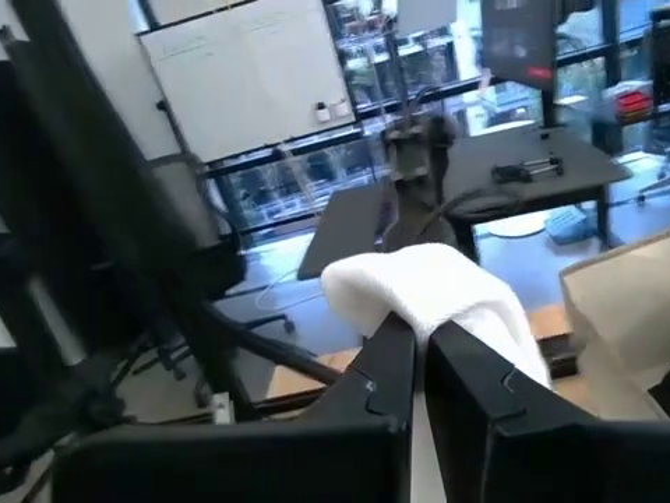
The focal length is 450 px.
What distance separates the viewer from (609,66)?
3049mm

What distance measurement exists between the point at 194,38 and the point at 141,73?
47.5 cm

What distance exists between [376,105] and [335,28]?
23.75 inches

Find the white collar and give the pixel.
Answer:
(415, 285)

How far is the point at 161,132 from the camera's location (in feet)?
11.626

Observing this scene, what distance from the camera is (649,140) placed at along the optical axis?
2617 millimetres

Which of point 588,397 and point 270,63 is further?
point 270,63

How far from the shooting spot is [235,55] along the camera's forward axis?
330.5 cm

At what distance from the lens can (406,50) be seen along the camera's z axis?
3.284 meters

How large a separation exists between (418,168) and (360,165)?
10.668 feet

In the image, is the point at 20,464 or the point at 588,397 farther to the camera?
the point at 20,464

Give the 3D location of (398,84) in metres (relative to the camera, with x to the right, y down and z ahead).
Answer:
(0.481, -1.245, 3.346)

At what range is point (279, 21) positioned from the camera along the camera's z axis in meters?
3.199

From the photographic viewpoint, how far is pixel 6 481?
1319 mm

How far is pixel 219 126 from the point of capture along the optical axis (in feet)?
11.482

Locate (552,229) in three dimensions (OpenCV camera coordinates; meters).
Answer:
(1.371, -0.137, 2.725)

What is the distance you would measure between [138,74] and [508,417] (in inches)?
152.29

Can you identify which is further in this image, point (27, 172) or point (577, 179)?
point (27, 172)
